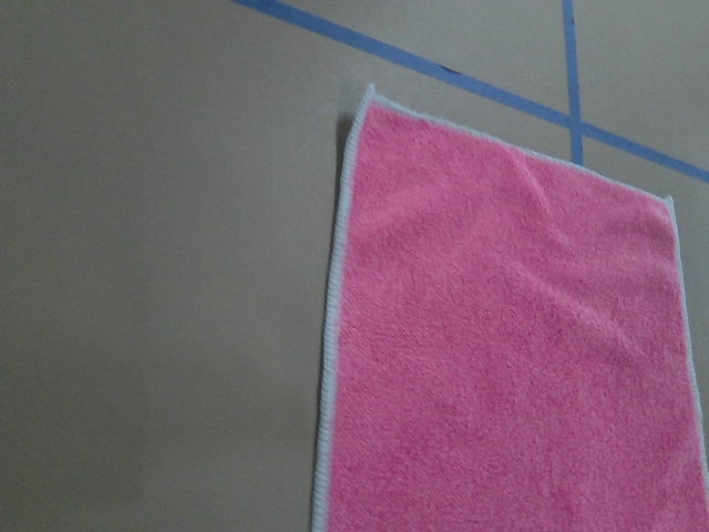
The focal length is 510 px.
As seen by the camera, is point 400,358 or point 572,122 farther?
point 572,122

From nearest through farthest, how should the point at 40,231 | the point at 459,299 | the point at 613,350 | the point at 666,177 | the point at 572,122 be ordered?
1. the point at 40,231
2. the point at 459,299
3. the point at 613,350
4. the point at 572,122
5. the point at 666,177

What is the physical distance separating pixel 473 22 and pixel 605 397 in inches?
8.60

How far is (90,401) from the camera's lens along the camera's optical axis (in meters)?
0.178

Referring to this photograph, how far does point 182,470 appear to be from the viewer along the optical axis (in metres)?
0.185

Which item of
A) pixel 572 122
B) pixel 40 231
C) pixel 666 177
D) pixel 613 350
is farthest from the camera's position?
pixel 666 177

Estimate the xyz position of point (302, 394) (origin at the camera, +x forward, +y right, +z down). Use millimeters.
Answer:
(207, -21, 51)

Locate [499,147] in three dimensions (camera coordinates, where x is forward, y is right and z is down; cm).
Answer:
(27.5, 7.7, -6.4)

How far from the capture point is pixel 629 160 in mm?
322

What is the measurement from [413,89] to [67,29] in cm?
15.7

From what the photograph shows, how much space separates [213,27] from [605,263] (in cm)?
23.6

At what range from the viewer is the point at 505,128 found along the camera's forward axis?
28.5cm

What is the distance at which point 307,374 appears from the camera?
0.687 feet

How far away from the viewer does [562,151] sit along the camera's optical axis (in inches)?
11.77

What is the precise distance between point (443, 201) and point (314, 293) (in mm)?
82

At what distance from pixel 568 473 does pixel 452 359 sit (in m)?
0.084

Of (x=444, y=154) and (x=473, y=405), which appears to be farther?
(x=444, y=154)

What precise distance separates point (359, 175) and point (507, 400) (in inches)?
4.97

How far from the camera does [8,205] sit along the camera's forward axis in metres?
0.181

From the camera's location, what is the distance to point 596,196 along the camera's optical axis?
297mm

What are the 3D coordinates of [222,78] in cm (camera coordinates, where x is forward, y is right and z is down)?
(22.3, -5.8, -8.3)

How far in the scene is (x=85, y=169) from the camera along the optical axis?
19.3cm
